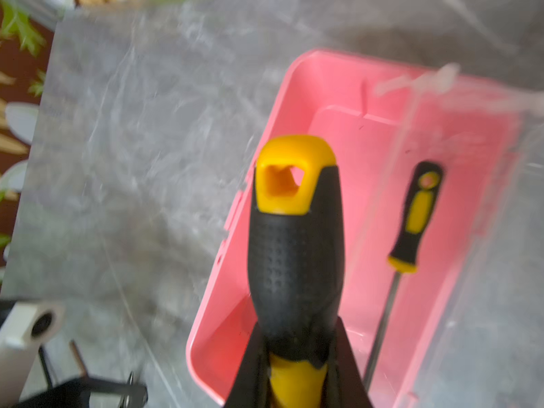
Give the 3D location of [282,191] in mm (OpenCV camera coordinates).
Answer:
(3, -3, 69)

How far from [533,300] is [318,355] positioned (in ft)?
0.699

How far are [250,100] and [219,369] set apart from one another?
26.5 cm

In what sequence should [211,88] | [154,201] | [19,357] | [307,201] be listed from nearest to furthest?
[307,201] < [19,357] < [211,88] < [154,201]

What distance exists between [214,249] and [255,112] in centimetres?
16.2

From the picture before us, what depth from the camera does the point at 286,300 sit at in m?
0.065

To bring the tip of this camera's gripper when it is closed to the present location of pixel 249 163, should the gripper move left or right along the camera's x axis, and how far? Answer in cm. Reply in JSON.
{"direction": "left", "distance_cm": 3.2}

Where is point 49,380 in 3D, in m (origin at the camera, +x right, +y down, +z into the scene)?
(-0.337, 0.251, 0.378)

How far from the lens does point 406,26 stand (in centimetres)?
21.7

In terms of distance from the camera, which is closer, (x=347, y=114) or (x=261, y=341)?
(x=261, y=341)

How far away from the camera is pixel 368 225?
0.699 ft

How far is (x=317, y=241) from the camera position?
0.209 ft

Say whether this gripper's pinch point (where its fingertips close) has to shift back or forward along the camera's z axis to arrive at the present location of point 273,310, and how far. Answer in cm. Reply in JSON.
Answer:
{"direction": "back", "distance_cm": 2.7}

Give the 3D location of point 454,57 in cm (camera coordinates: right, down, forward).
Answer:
(16.8, -12.6, 19.8)

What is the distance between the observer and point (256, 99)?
27.9 centimetres

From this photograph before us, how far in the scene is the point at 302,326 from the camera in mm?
66

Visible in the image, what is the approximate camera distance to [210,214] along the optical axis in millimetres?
292

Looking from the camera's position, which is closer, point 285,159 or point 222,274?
point 285,159

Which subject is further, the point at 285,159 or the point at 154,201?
the point at 154,201

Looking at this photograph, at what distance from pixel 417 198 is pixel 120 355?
1.335 ft

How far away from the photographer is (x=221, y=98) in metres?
0.300

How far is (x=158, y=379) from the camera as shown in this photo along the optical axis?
0.994ft

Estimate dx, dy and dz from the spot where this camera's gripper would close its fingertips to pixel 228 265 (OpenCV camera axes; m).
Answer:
(-0.042, -0.001, 0.104)

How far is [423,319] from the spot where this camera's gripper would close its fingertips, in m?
0.163

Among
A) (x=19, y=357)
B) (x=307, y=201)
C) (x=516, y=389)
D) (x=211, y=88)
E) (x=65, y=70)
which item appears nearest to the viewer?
(x=307, y=201)

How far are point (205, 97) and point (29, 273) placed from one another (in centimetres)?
43.4

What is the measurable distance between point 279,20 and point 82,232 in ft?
1.346
